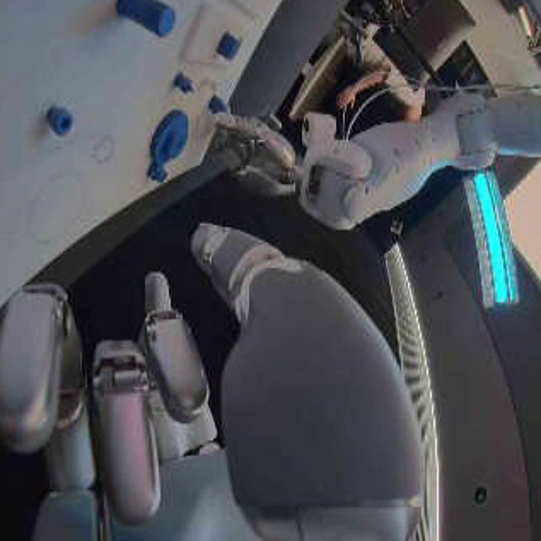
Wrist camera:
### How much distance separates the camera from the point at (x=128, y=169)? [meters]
About 0.23 m from the camera.

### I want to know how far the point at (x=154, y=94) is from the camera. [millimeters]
197 mm or so.

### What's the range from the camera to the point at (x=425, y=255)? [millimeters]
Somewhere near 2100 mm.

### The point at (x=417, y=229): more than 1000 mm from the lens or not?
Yes

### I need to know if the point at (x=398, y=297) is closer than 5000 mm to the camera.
Yes

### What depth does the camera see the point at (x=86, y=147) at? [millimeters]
The depth is 150 mm.

